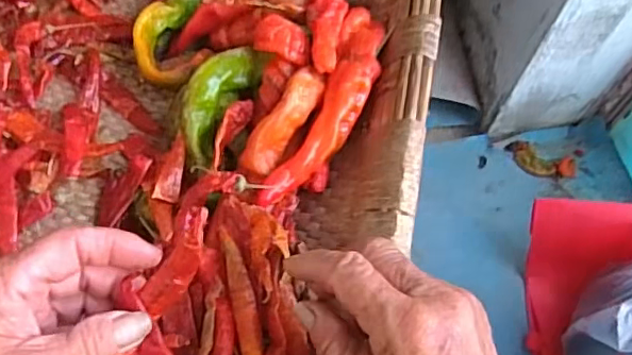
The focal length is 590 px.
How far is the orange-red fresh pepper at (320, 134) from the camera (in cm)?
40.2
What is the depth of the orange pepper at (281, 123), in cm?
39.8
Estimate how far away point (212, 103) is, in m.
0.407
